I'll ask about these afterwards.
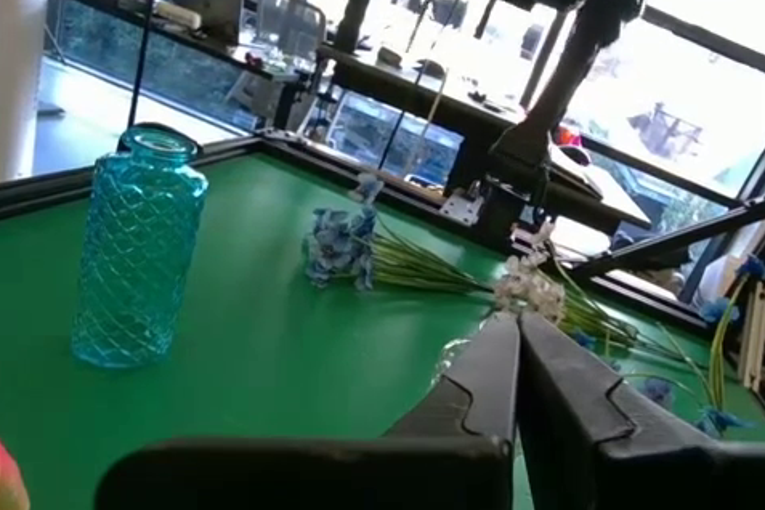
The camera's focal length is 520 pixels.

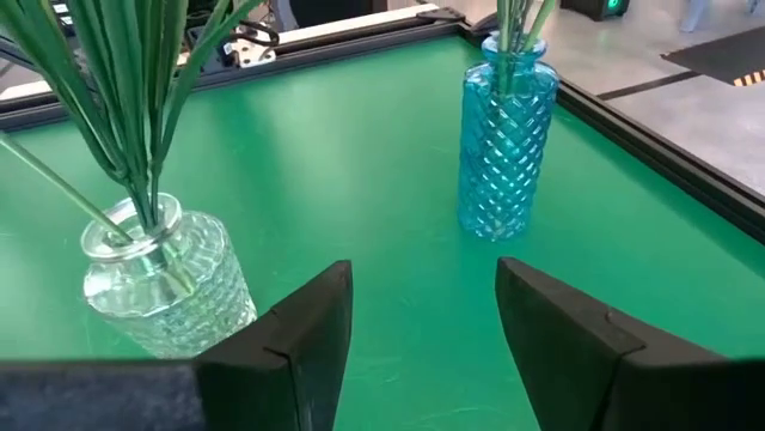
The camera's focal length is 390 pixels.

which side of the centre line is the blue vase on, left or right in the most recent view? Right
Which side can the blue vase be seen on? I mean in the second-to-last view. Left
